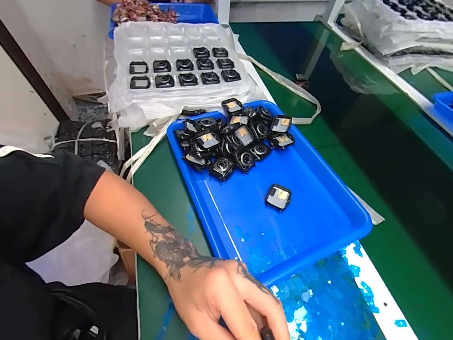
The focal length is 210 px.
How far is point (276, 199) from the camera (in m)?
0.362
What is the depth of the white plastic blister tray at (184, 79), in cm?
53.6
